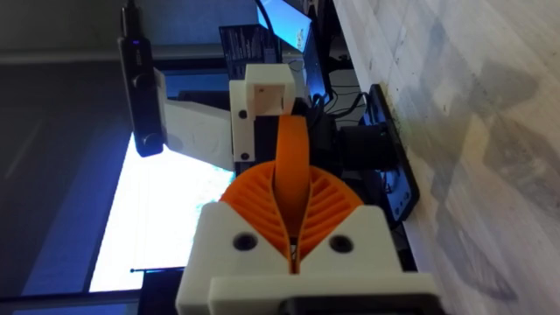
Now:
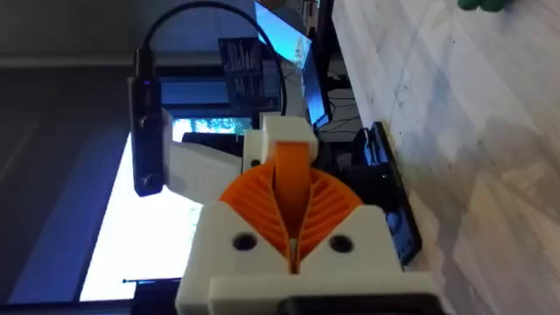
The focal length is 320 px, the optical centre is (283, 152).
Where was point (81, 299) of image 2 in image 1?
[91, 290]
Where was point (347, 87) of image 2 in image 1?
[349, 67]
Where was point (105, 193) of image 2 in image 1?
[111, 186]
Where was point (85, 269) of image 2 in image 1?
[93, 262]
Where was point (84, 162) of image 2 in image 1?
[89, 156]
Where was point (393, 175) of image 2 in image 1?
[390, 132]
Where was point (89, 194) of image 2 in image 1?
[96, 187]
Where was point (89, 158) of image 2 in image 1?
[95, 152]
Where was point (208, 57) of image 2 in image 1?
[210, 49]
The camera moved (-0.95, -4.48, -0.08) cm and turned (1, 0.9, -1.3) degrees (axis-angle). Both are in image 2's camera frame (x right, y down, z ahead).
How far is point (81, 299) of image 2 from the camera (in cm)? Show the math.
Same point in image 1: (91, 290)
Lens distortion: small
Corrected for the turn = (91, 290) rotated by (-1, -0.9, 1.3) degrees = (79, 294)
Disparity in y = 294 − 299 = -5 px, too small to triangulate
Estimated depth ≈ 210.8 cm
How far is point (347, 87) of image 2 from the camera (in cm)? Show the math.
Same point in image 1: (349, 67)
Lens distortion: small
Corrected for the turn = (349, 67) rotated by (-1, -0.9, 1.3) degrees = (345, 75)
Disparity in y = 75 − 87 = -12 px
Pixels from centre = 75 − 152 = -77 px
Depth = (focal length × move down − pixels from centre × move ahead) ÷ disparity = (320 × (-4.48) − (-77) × (-0.08)) ÷ (-12) = (-1433.6 − 6.16) ÷ (-12) = -1439.76 ÷ (-12) = 120.0 cm
